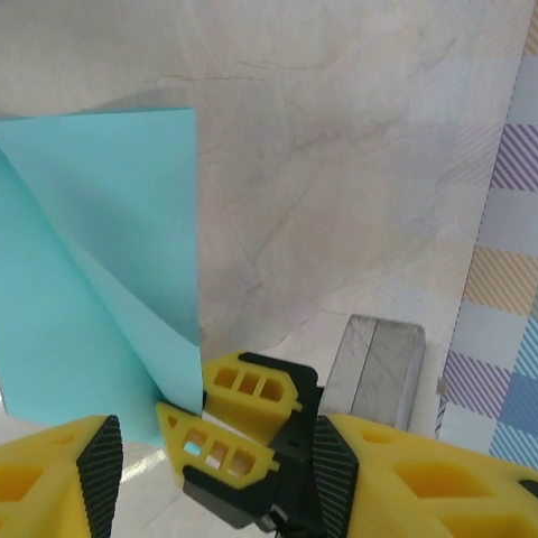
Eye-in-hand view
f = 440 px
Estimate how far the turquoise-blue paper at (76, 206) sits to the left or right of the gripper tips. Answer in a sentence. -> Taken left-right from the claw, the turquoise-blue paper at (76, 206) is located 0.051 m to the left.
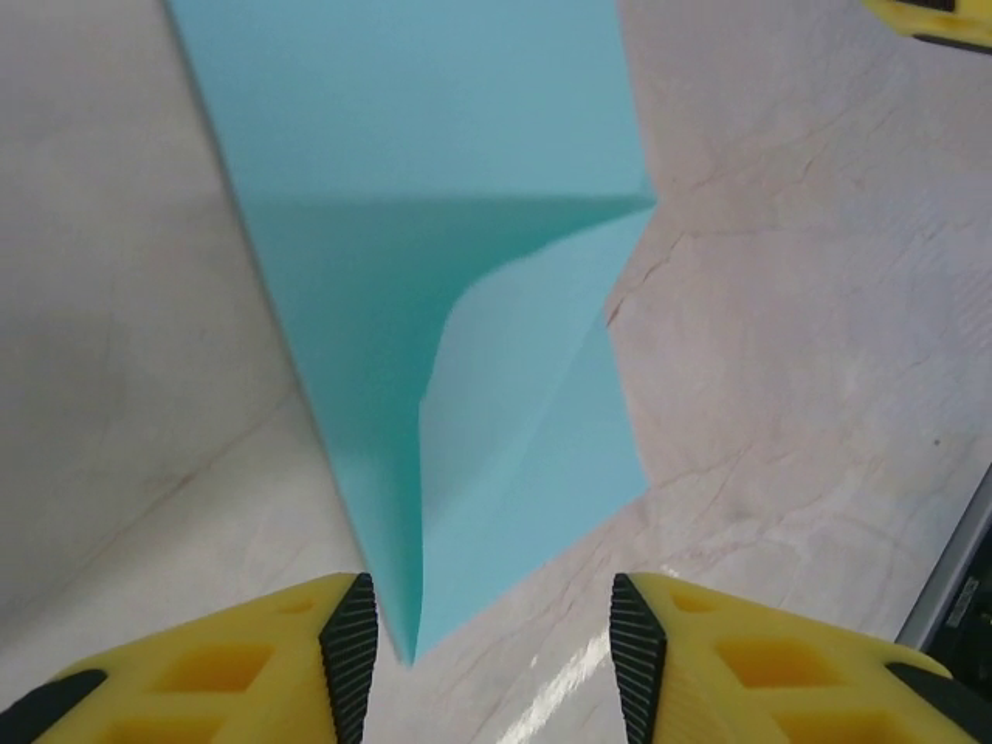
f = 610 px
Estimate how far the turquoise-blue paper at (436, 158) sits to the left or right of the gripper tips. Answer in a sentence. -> Taken left-right from the claw, the turquoise-blue paper at (436, 158) is located 0.013 m to the left.
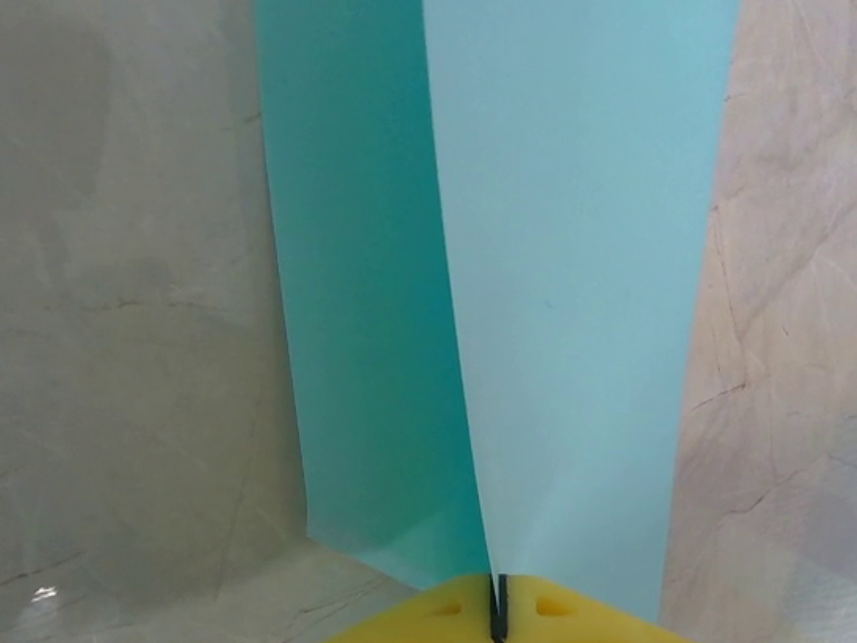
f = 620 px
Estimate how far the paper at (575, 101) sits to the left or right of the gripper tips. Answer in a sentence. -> Taken left-right from the claw, the paper at (575, 101) is located 0.013 m to the right.
